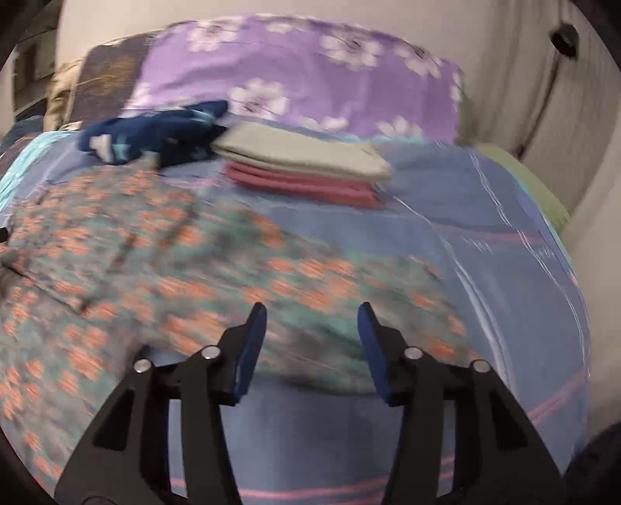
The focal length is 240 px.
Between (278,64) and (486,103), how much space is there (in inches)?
42.13

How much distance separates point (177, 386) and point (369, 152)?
0.339 m

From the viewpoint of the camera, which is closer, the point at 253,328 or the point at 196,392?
the point at 196,392

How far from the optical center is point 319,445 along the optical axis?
11.0 cm

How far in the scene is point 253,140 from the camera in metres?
0.278

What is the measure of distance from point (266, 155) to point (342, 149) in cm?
11.3

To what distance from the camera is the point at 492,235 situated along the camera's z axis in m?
0.351

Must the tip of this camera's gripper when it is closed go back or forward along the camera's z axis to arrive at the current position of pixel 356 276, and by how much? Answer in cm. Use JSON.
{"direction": "forward", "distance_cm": 7.3}

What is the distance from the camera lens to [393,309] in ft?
0.523

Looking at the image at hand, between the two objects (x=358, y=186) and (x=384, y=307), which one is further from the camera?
(x=358, y=186)

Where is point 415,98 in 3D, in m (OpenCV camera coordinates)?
(0.436, -0.622, 0.787)

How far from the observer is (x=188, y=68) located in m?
0.666

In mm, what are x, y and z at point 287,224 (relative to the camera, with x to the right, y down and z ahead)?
(-25, -24, 254)

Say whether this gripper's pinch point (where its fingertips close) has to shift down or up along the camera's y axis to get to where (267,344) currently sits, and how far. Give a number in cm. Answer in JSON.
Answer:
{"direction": "down", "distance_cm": 3.0}

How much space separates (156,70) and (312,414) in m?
1.206

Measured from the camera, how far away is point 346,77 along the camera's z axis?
752 millimetres

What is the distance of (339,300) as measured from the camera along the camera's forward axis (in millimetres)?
173

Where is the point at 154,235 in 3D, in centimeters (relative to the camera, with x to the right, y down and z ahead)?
(-16.6, -1.3, 21.4)

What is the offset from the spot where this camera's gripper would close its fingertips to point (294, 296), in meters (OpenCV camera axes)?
(-0.014, 0.003, 0.059)

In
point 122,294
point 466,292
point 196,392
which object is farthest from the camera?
point 466,292

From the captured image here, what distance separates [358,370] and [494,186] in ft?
2.002

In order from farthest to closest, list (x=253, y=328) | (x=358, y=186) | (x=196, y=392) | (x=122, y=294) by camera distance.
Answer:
(x=358, y=186) > (x=122, y=294) > (x=253, y=328) > (x=196, y=392)

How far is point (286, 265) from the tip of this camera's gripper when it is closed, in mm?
87

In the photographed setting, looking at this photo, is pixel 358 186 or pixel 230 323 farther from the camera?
pixel 358 186

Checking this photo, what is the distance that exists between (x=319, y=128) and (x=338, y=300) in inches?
31.10

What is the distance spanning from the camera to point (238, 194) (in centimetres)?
28.0

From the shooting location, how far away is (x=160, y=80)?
661 millimetres
